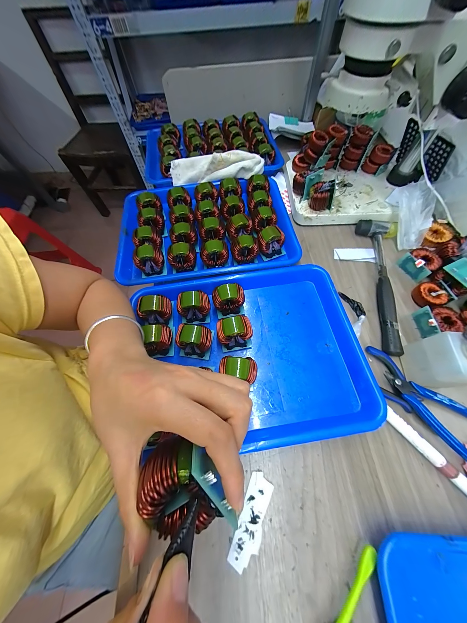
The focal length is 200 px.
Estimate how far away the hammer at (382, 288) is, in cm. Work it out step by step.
Edges: (372, 220), (387, 354)
Actual size parallel to the image plane: about 23.0 cm
Size in pixels = sqrt((387 - 372)^2 + (354 - 220)^2) = 135 px
Distance = focal length * actual size / size in pixels = 200 * 23.0 / 135 = 34.1 cm
